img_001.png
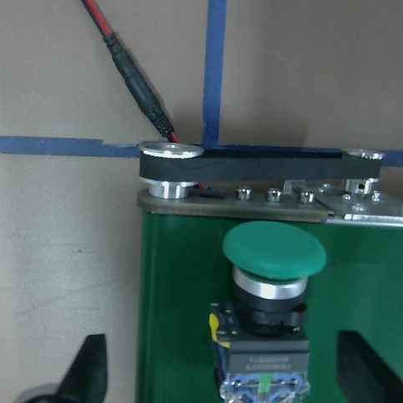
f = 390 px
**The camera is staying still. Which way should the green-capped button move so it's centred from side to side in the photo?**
left

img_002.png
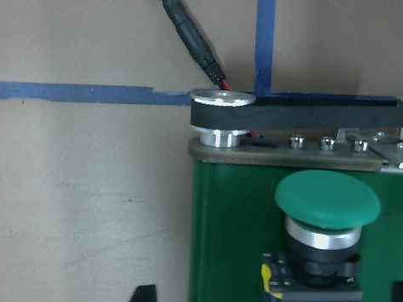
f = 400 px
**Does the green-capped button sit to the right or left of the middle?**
right

